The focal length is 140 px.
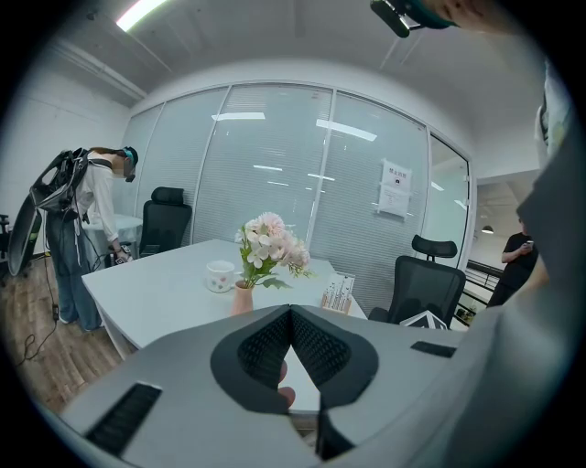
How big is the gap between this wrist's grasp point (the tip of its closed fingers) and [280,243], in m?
0.13

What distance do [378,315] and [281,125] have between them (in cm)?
155.2

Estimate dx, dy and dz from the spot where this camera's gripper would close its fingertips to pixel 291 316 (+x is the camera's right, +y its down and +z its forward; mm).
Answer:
(-10, 11, -12)

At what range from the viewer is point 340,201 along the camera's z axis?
1108mm

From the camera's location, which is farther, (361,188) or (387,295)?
(387,295)

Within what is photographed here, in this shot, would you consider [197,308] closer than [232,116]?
Yes

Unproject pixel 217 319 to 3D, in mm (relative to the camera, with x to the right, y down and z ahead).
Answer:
(-208, 234, 312)

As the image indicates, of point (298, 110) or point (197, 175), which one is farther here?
point (197, 175)

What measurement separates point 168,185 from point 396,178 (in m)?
2.31

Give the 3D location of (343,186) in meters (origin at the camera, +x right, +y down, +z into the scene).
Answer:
(0.420, -0.403, 1.091)

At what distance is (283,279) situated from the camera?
663 millimetres

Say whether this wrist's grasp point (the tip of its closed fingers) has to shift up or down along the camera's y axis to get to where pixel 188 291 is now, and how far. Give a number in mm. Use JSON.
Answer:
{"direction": "down", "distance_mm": 143}

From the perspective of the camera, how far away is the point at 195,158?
3.617 ft

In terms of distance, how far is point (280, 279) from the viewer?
657 millimetres

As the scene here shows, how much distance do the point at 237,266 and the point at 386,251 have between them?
4.063 ft

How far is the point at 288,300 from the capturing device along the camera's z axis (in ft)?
1.61

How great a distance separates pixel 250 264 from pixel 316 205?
3.126 ft

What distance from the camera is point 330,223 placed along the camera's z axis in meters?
1.13

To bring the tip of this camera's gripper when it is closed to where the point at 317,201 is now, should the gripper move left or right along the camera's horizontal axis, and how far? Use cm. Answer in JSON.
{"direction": "right", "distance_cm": 18.5}

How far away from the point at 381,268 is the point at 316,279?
812 mm

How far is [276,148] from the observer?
1.08 metres

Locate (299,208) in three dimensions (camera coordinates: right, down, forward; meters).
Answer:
(0.050, -0.208, 1.134)

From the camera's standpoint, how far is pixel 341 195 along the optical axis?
1.10 m

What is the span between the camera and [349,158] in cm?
105.9

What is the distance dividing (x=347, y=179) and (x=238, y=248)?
1059mm
